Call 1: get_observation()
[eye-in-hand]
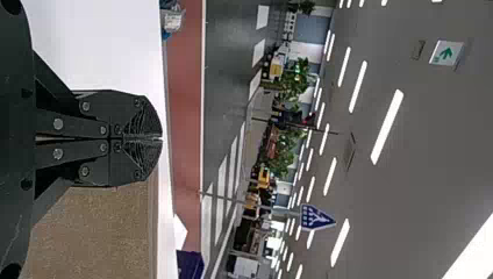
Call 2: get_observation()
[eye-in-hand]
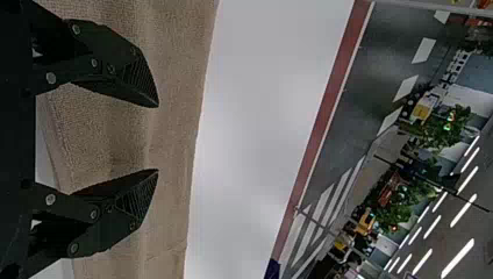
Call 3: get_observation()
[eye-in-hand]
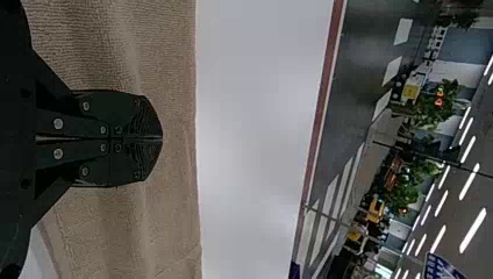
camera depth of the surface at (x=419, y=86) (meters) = 7.46
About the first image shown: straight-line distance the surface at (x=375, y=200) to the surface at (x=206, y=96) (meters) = 3.10
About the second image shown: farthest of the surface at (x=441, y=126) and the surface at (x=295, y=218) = surface at (x=441, y=126)
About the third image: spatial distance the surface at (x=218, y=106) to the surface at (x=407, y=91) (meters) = 8.95
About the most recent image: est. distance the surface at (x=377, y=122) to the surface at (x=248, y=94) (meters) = 7.48
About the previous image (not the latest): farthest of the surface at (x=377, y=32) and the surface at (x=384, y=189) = surface at (x=384, y=189)
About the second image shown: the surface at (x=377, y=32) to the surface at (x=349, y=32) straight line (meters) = 0.87
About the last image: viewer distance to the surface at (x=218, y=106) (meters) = 0.34
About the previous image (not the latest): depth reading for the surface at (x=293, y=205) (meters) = 3.79
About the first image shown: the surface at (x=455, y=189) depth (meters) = 2.29
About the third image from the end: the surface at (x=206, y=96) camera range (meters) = 3.50
